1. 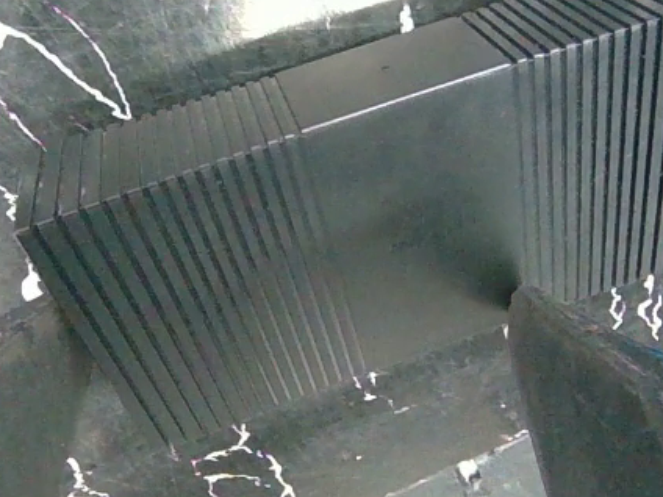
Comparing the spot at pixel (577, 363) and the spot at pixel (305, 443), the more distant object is the spot at pixel (305, 443).
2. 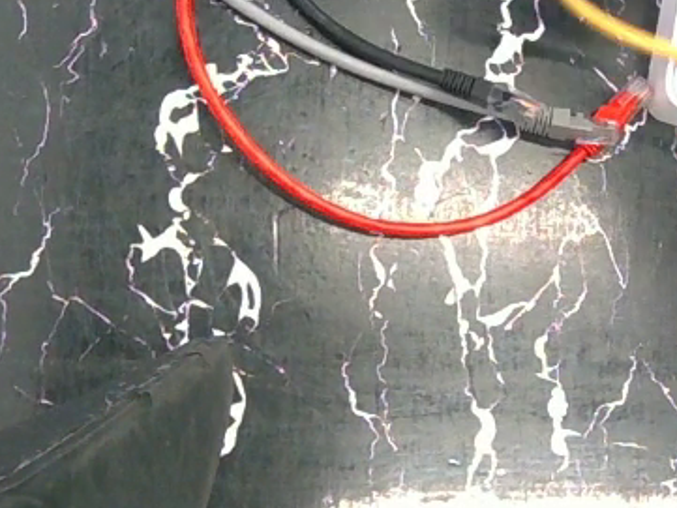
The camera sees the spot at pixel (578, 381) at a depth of 34.4 centimetres.
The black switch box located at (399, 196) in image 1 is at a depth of 12.7 centimetres.
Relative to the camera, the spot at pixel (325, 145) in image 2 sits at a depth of 34.9 centimetres.
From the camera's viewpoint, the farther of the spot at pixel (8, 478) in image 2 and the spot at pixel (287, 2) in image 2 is the spot at pixel (287, 2) in image 2.
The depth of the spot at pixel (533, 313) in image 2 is 34.6 centimetres.
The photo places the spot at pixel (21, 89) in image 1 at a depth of 13.2 centimetres.
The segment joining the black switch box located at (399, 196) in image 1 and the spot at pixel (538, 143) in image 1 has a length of 2.8 centimetres.
